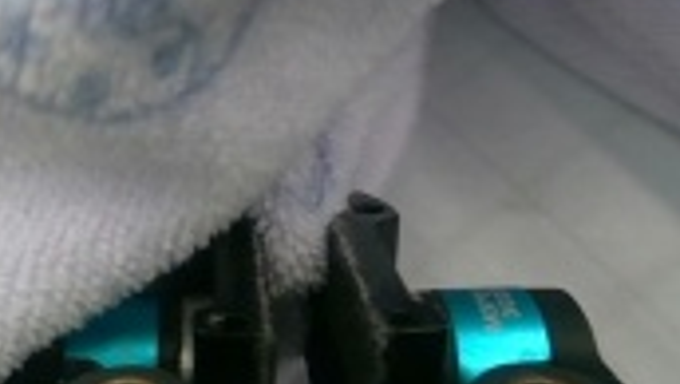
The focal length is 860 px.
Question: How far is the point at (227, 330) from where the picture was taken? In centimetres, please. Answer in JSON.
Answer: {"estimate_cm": 7.7}

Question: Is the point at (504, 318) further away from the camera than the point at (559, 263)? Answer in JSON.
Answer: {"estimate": false}

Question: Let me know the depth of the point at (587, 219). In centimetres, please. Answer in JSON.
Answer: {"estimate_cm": 11.9}

